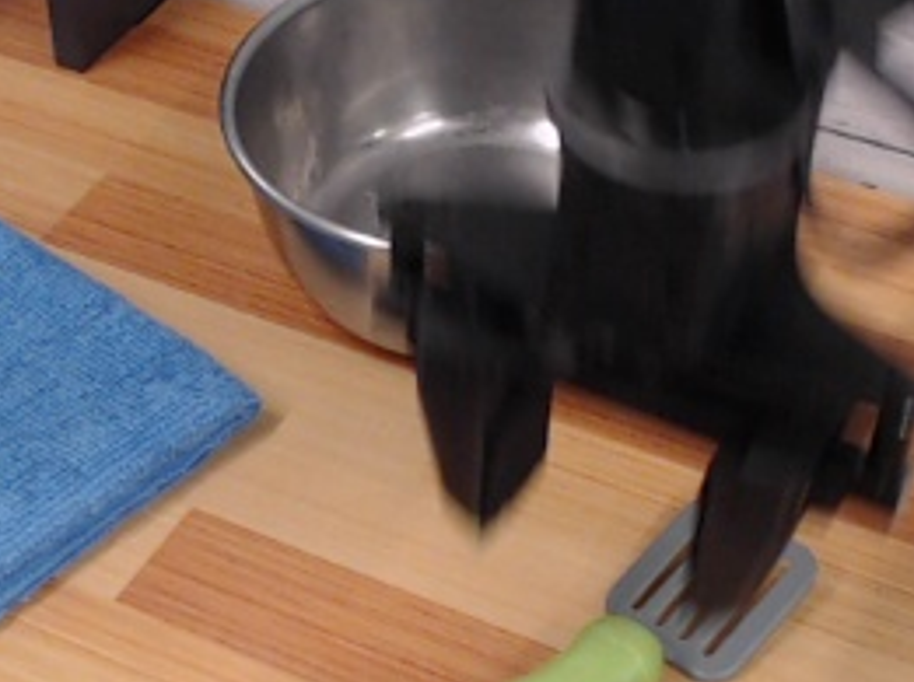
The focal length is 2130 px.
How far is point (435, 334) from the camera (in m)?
0.376
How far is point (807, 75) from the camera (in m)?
0.310
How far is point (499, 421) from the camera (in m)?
0.394
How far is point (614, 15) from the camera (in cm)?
31.5
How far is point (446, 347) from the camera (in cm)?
37.5
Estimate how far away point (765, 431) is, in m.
0.365
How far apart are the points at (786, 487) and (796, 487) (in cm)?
0.2
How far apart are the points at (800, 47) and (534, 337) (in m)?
0.092
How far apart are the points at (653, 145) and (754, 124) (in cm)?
1.7
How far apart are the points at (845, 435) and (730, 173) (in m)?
0.059
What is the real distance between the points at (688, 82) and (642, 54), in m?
0.009
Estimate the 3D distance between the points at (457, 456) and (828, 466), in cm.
7.4
